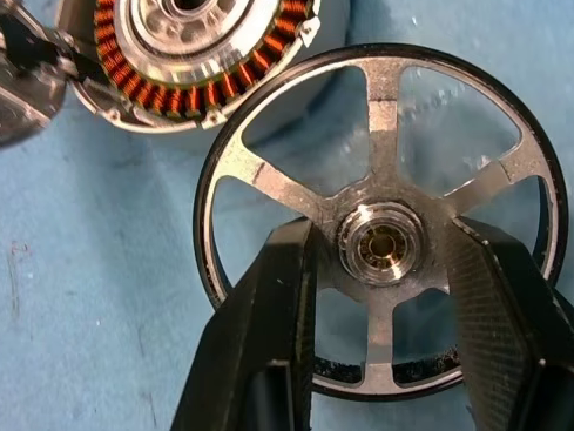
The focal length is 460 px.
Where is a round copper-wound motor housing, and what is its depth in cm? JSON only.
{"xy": [193, 1], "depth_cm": 14.1}
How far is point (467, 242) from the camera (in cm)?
9.3
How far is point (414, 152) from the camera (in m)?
0.132
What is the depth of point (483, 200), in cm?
11.2
